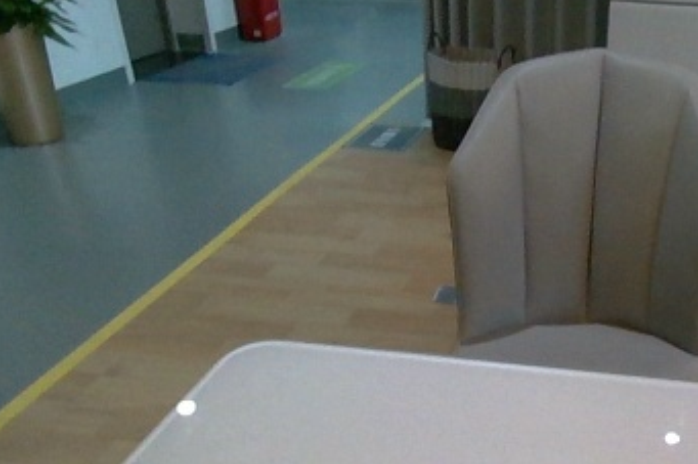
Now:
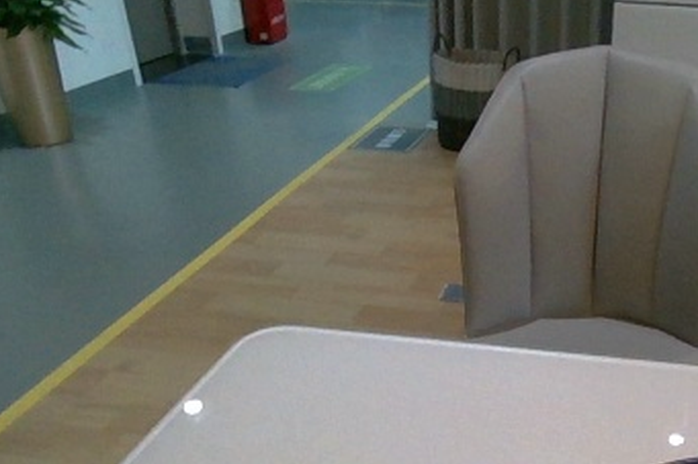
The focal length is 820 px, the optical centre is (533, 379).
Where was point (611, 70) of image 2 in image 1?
[606, 73]
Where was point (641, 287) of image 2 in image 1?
[637, 293]
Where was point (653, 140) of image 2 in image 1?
[650, 144]
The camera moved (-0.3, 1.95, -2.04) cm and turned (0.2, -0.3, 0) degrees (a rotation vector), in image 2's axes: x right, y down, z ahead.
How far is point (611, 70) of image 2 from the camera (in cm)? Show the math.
Match in image 1: (606, 73)
Lens distortion: small
With the camera's turn undone = (606, 73) rotated by (-0.2, 0.3, 0) degrees = (610, 76)
Parallax in y = 76 - 70 = 6 px, too small to triangulate
Estimated depth ~ 134.7 cm
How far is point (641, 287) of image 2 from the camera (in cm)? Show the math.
Match in image 1: (637, 293)
Lens distortion: small
With the camera's turn undone = (637, 293) rotated by (-0.2, 0.3, 0) degrees = (641, 296)
Parallax in y = 296 - 287 = 9 px, too small to triangulate
Estimated depth ~ 149.2 cm
